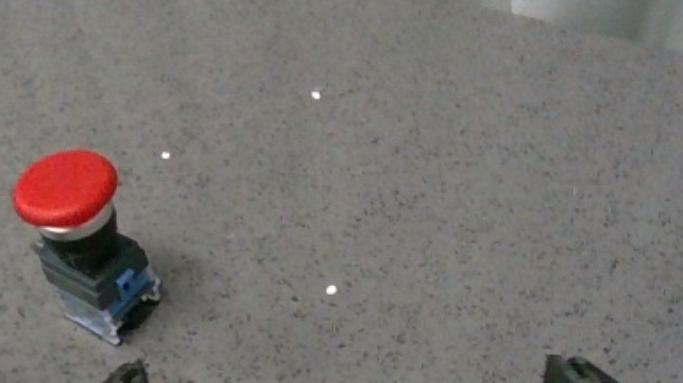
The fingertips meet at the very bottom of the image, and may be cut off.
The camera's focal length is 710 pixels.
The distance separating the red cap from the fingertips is 17 cm.
